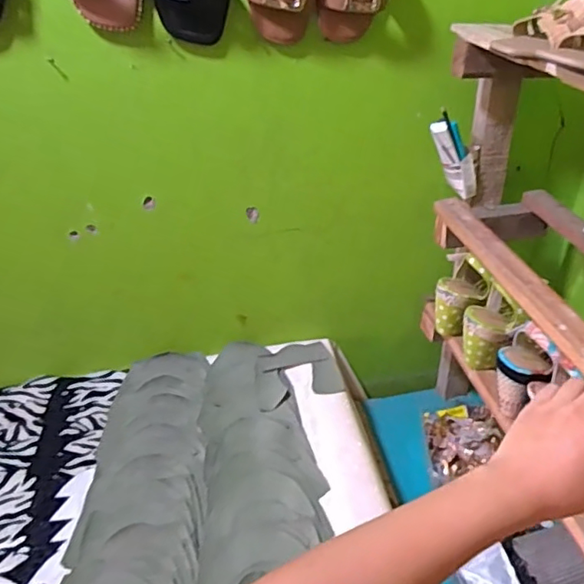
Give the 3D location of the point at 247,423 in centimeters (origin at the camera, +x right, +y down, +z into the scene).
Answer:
(-6.0, 19.8, 91.8)

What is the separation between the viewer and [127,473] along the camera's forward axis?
0.854 metres

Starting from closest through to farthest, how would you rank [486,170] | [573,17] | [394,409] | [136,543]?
[573,17] → [136,543] → [486,170] → [394,409]

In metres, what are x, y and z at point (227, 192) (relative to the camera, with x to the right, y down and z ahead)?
(-0.094, -0.159, 0.892)

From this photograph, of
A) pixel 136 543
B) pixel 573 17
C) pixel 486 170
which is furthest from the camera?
pixel 486 170

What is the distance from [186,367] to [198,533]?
0.992 feet

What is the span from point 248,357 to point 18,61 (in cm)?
56.9

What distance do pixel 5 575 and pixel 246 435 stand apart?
0.318 m

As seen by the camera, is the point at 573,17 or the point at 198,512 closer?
the point at 573,17

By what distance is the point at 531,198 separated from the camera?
0.893 m

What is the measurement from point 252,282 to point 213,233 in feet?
0.381

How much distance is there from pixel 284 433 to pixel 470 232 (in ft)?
1.366

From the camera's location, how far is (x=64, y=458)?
89.3 centimetres

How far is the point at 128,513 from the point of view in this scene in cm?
80.3

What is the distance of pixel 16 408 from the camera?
982 mm

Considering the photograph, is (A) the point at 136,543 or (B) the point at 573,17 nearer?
(B) the point at 573,17

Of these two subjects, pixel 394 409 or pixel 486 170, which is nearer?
pixel 486 170

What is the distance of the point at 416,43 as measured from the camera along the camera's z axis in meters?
0.802

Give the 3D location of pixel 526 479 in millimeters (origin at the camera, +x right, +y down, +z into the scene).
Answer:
(153, 121, 361)

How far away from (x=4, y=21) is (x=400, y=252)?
2.189 ft

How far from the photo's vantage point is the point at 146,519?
795mm

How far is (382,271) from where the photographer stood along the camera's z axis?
102.5 cm

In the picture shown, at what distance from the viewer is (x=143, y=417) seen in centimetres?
93.1
